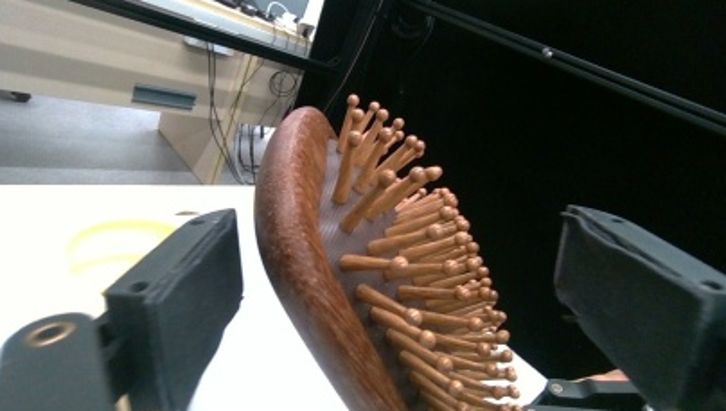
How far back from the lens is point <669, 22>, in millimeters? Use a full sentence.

The estimated depth of point <669, 22> from the camera is 922 millimeters.

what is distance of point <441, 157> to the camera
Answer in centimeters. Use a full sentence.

Along the camera's viewing axis, point <441, 157> is 139 centimeters out.

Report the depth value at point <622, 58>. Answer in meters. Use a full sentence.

In this image, the depth of point <622, 58> is roughly 0.98 meters.

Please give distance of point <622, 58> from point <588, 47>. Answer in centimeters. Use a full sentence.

The segment joining point <622, 58> and point <588, 47> has a length of 9 centimeters.

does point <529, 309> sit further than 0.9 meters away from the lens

yep

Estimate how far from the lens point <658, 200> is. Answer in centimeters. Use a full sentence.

In this image, the depth of point <658, 200> is roughly 96 centimeters.

